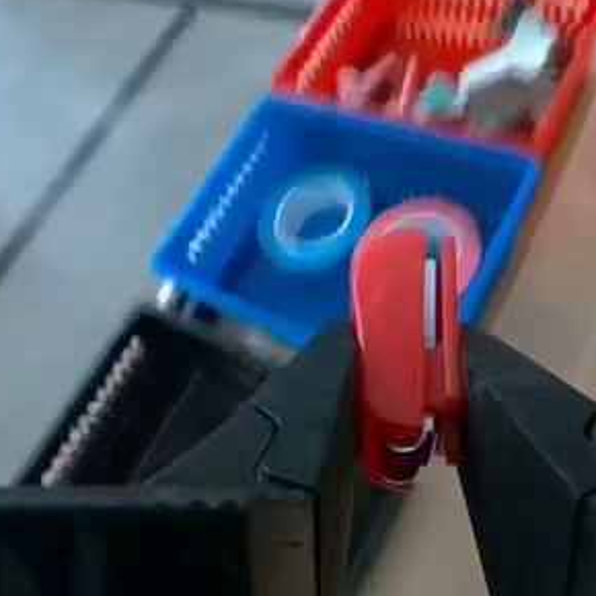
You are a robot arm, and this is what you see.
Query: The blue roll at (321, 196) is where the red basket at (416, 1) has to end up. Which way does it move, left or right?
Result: Left
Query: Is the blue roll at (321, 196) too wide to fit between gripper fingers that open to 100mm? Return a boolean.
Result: False
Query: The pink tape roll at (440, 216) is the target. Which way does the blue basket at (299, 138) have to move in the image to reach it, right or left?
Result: Right
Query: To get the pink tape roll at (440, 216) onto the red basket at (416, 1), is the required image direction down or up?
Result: Up
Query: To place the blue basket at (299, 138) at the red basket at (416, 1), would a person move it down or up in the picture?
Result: Up
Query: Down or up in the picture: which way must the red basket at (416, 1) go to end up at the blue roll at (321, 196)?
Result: Down
